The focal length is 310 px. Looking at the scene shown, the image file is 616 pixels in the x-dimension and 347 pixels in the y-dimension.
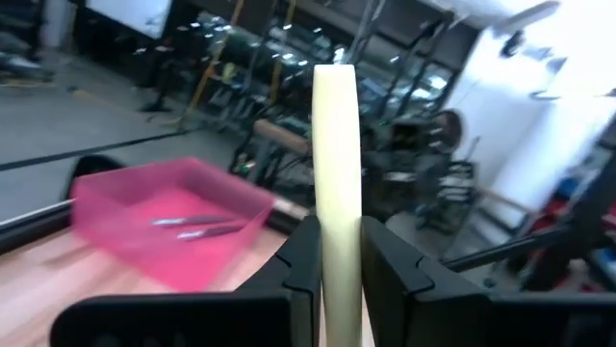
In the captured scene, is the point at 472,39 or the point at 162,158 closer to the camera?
the point at 162,158

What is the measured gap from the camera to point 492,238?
3.597 metres

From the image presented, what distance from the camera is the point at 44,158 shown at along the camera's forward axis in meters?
1.977

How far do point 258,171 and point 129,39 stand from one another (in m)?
3.513

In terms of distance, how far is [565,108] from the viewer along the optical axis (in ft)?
12.727

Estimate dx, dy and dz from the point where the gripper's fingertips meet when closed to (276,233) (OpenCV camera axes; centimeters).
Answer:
(-7.5, 8.8, 47.7)

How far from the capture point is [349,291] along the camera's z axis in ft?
0.308

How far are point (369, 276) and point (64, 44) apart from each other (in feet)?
16.750

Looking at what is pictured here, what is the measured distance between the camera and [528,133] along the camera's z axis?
13.536 feet

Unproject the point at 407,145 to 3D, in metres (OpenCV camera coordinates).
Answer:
(0.133, -0.043, 0.429)

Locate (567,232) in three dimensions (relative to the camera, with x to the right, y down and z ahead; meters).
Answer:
(0.460, 0.101, 0.554)

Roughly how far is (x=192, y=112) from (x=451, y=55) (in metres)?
3.687

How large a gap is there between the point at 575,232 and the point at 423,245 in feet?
10.580

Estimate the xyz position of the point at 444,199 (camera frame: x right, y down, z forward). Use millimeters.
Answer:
(177, 30, 413)

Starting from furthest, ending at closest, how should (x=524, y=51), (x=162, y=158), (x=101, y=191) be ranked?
(x=524, y=51) → (x=162, y=158) → (x=101, y=191)

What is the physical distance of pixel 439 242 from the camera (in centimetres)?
389.7

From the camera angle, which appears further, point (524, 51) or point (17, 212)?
point (524, 51)

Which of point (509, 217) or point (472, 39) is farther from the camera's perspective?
point (472, 39)

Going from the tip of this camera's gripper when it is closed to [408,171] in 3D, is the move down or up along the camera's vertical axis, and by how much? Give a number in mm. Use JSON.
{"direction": "up", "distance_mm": 26}

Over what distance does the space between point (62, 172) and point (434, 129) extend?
2.277 m

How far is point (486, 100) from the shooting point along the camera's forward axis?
425.9 cm

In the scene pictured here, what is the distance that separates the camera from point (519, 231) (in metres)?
3.314

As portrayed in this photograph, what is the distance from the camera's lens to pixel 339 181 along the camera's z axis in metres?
0.096

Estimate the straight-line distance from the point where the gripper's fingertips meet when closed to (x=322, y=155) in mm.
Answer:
29

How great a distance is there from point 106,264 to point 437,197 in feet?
1.310

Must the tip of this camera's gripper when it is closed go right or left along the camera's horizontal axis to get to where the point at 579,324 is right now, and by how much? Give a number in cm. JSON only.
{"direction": "right", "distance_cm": 2.1}

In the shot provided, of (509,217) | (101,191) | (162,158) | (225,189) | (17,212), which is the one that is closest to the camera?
(101,191)
